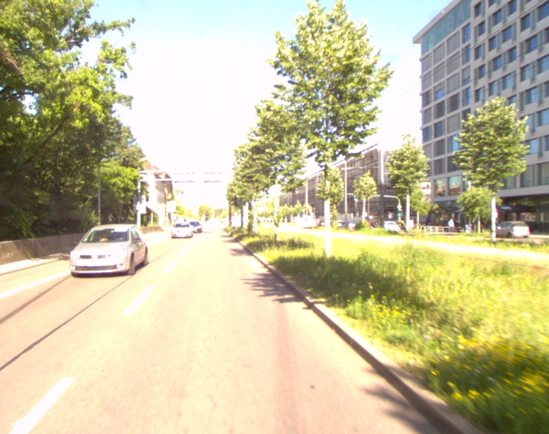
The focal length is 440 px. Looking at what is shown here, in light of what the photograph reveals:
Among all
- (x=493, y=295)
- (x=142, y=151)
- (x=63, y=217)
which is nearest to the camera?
(x=493, y=295)

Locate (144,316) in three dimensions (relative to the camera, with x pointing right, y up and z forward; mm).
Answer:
(-2309, -1724, 7312)

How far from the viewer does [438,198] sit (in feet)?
252

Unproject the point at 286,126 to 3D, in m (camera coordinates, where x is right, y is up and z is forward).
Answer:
(0.20, 2.51, 12.39)

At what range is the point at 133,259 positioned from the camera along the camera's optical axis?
39.8 feet

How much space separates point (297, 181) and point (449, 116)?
59.1m

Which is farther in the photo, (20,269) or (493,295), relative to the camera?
(20,269)

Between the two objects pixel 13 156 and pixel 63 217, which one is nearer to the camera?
pixel 13 156

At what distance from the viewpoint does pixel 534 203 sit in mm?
66904

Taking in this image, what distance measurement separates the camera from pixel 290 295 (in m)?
9.00

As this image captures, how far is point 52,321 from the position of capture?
274 inches

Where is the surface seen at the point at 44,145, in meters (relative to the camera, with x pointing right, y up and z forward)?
(-10.94, 3.36, 19.26)

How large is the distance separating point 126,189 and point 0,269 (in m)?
30.0

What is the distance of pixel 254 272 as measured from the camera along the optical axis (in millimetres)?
13063

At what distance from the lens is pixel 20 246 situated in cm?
1545

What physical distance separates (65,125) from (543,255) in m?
20.3

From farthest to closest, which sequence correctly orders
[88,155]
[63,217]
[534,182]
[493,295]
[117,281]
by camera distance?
1. [534,182]
2. [88,155]
3. [63,217]
4. [117,281]
5. [493,295]

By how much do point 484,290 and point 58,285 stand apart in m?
9.70

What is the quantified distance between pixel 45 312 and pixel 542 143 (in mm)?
55290

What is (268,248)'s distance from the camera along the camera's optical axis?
691 inches

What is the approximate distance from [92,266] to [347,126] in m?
7.81

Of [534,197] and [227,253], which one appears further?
[534,197]

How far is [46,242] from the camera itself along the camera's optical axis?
708 inches
